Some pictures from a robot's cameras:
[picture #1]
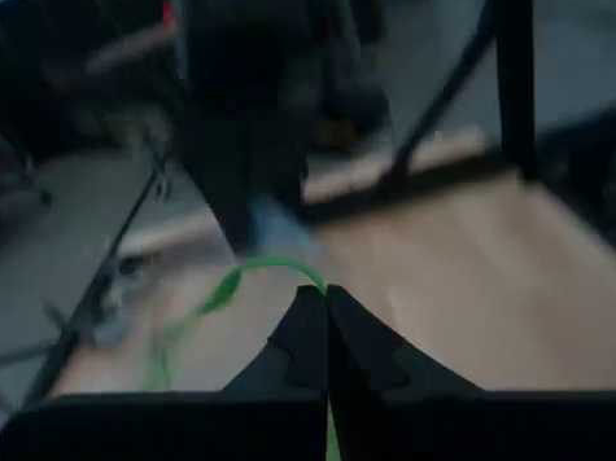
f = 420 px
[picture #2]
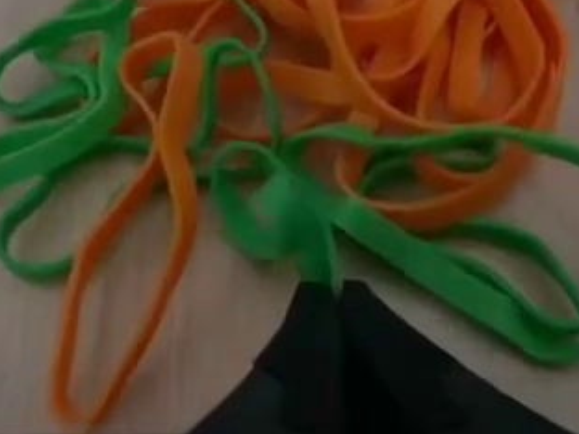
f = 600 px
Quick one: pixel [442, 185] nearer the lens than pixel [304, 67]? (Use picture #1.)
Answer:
No.
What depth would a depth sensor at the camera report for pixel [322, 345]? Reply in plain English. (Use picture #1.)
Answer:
Pixel [322, 345] lies at roughly 74 mm from the camera.
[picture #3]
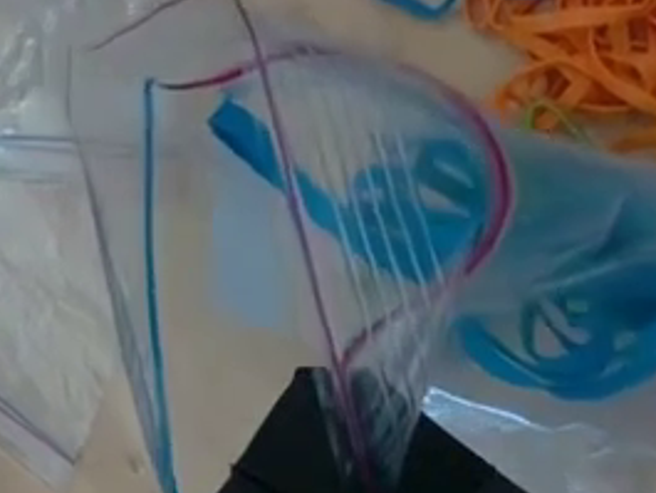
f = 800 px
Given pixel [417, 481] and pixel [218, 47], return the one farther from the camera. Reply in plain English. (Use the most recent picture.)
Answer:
As for pixel [417, 481] and pixel [218, 47], the farther away is pixel [218, 47].
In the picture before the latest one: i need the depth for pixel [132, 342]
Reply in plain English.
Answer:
From the look of it, pixel [132, 342] is 106 mm from the camera.
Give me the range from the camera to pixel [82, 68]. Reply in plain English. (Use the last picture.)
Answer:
Relative to the camera, pixel [82, 68] sits at a depth of 448 mm.
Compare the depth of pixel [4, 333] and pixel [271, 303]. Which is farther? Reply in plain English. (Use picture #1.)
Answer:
Measured from the camera, the farther of pixel [4, 333] and pixel [271, 303] is pixel [4, 333].
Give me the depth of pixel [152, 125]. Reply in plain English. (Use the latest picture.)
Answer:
The distance from the camera to pixel [152, 125] is 421 mm.
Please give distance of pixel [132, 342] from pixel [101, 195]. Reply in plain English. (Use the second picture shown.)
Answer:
The vector from pixel [132, 342] to pixel [101, 195] has a length of 34 mm.
